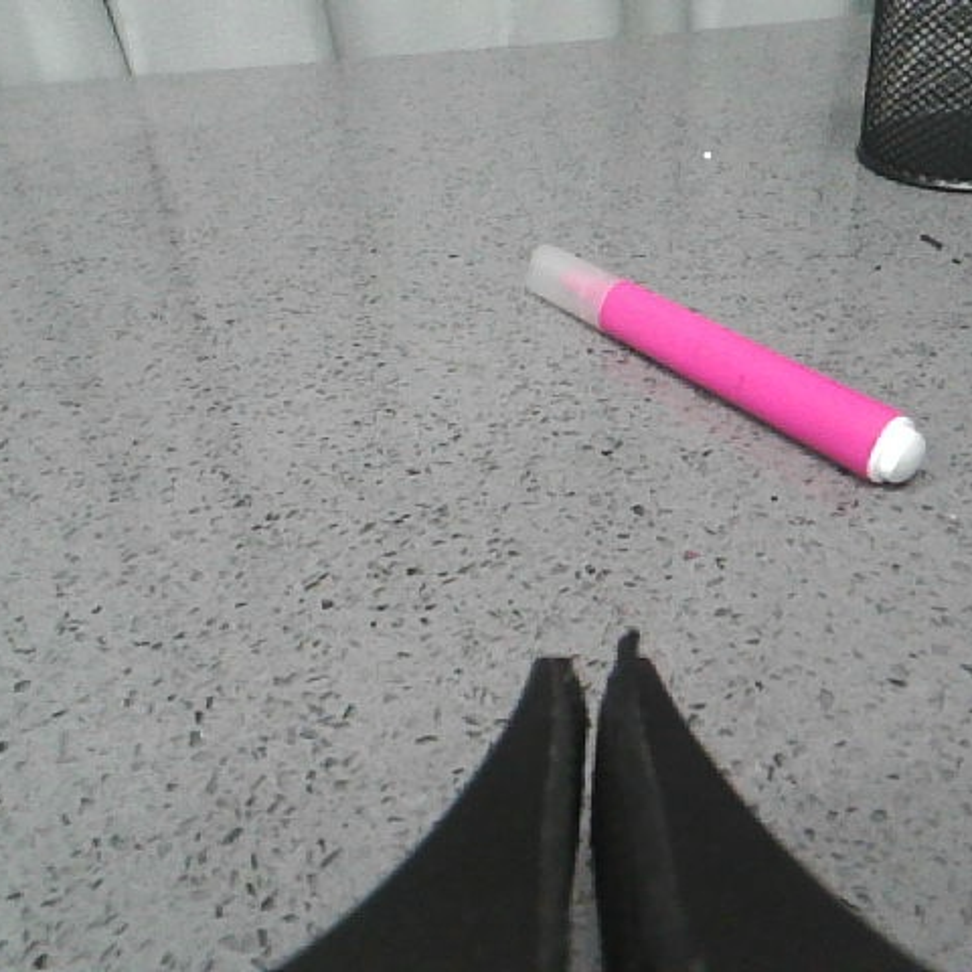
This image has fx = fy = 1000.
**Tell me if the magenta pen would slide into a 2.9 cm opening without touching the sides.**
yes

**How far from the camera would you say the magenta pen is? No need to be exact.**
~24 cm

